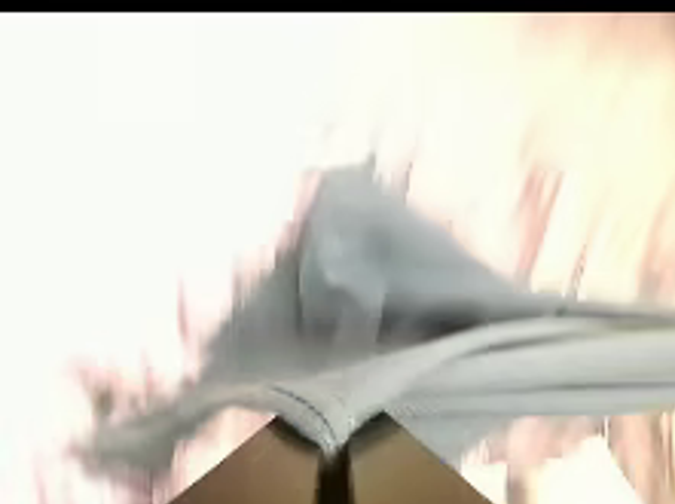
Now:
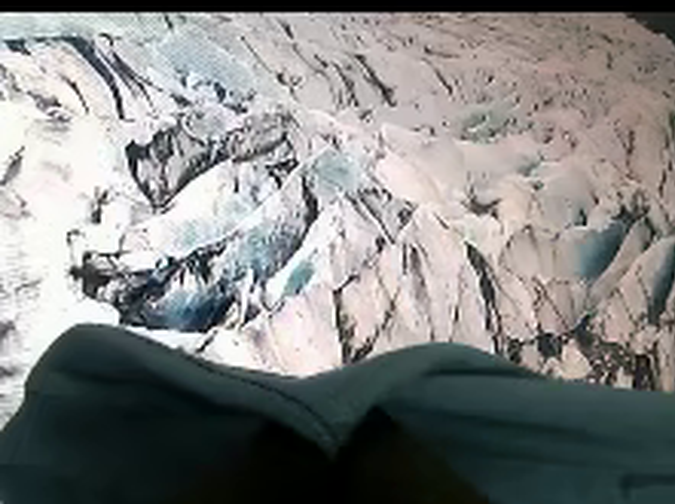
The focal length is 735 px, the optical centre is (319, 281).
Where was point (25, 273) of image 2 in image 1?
out of view
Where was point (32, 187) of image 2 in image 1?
out of view
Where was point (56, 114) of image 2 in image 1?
out of view
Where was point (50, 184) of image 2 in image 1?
out of view
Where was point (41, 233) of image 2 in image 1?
out of view
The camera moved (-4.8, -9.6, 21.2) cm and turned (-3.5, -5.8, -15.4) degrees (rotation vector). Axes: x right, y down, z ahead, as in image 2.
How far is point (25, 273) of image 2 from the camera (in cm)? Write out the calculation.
Match in image 1: out of view, so can't triangulate
Depth: about 26.4 cm
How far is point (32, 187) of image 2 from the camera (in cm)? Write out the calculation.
Match in image 1: out of view, so can't triangulate
Depth: about 26.9 cm
